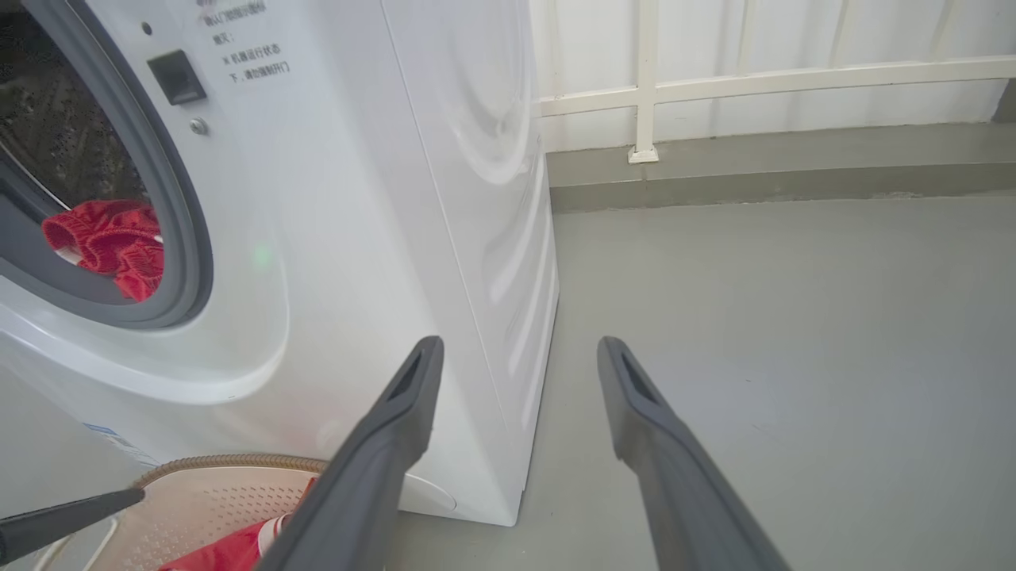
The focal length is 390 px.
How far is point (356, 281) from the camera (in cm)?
19.9
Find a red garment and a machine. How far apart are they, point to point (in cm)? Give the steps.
Red garment: at (112, 241), depth ~ 32.3 cm
Machine: at (356, 238), depth ~ 18.1 cm
Gap in the image plane ~ 27.5 cm
Depth gap = 32.3 - 18.1 = 14.2 cm
Total distance = sqrt(gap in the image plane**2 + depth gap**2) = sqrt(27.5**2 + 14.2**2) = 30.9 cm
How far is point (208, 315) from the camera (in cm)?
28.5
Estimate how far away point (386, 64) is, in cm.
16.6
